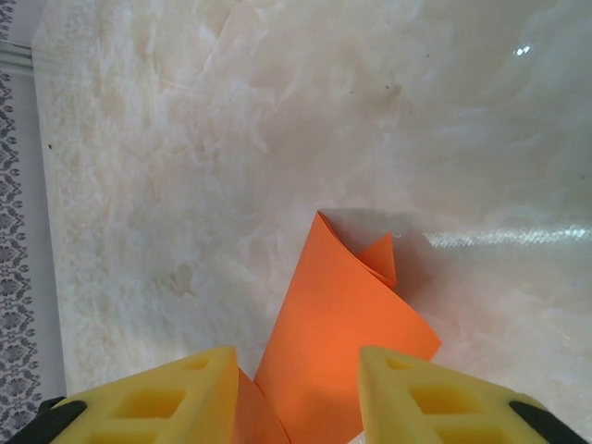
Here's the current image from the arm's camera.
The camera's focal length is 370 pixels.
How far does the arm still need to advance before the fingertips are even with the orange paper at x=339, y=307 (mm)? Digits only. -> 72
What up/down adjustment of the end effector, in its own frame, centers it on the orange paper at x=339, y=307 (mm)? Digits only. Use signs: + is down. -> 39
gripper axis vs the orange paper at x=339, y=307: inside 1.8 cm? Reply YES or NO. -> NO
